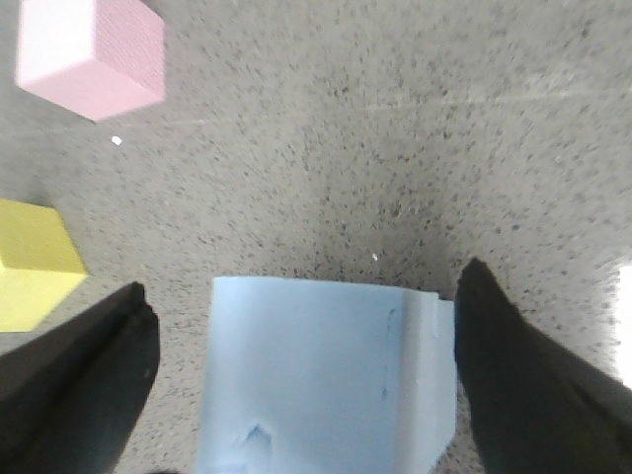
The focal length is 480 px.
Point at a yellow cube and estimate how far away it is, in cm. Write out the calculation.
Location: (42, 269)
Edges: (43, 207), (43, 318)
Span in pixels = 318 − 207 = 111 px
Actual span ≈ 7.5 cm
Depth = focal length × actual span / span in pixels = 480 × 7.5 / 111 = 32.4 cm
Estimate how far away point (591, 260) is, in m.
0.21
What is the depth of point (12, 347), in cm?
34.2
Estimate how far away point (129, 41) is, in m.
0.30
